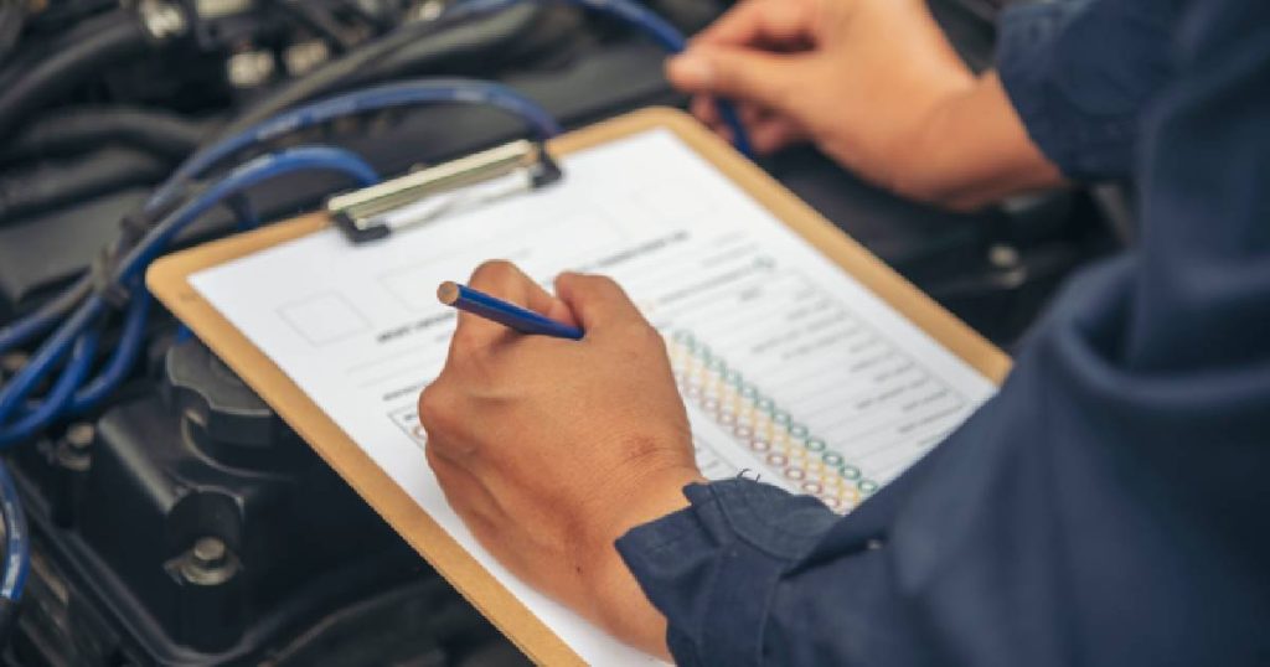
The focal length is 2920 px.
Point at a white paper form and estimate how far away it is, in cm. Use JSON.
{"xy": [686, 275], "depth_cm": 112.1}
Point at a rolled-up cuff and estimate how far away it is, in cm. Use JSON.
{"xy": [723, 565], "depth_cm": 92.5}
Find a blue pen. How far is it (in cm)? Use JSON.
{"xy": [504, 311], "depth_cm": 99.3}
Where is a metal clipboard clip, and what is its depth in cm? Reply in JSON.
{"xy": [443, 191], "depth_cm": 114.2}
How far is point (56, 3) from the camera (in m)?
1.213
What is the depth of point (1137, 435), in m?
0.792
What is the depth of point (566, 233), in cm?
113.3
